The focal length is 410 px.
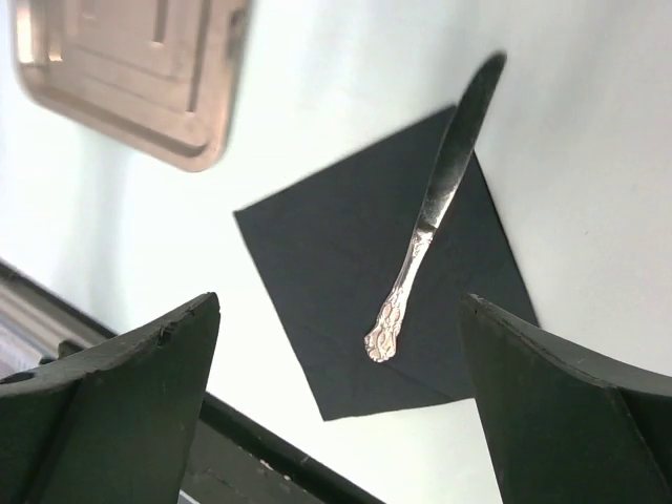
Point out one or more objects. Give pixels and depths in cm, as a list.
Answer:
- napkin (336, 273): 32.4 cm
- knife (433, 205): 27.7 cm

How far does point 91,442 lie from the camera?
0.245 ft

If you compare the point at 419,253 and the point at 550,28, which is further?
the point at 419,253

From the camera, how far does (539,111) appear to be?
0.238 meters

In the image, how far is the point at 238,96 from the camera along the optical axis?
1.049 ft

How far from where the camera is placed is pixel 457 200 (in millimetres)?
270

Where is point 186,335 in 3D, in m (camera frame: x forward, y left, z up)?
(0.119, 0.045, -0.023)

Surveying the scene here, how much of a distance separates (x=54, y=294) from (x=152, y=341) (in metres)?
0.514

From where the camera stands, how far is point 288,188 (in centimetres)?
32.2

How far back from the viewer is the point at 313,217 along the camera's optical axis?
1.049ft

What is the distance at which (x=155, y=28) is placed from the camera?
0.334 m

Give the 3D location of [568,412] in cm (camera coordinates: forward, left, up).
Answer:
(7.7, -4.3, -3.0)

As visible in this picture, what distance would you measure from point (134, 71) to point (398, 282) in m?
0.291

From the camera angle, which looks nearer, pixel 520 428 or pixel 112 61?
pixel 520 428

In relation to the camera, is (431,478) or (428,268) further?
(431,478)

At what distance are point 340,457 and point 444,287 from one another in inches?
7.80

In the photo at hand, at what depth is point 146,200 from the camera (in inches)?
15.43

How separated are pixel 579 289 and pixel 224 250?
27.8cm
